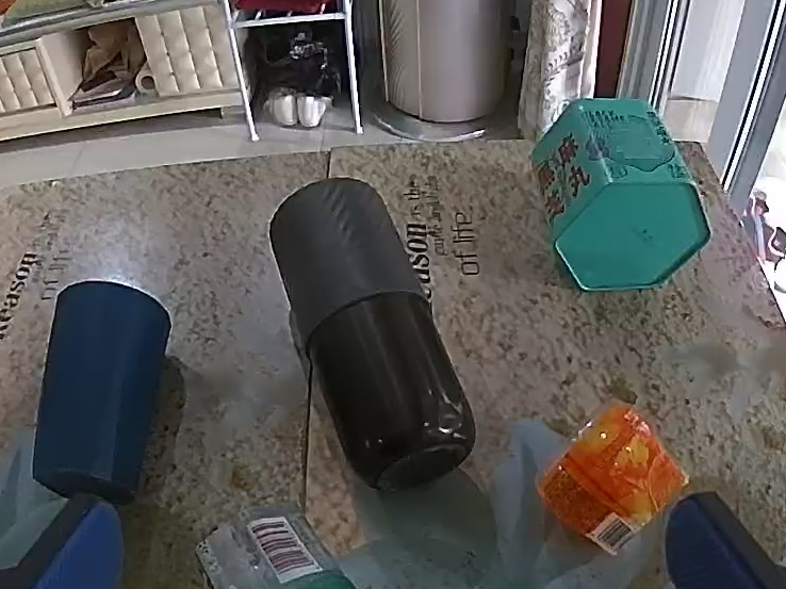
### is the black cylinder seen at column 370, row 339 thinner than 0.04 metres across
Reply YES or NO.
NO

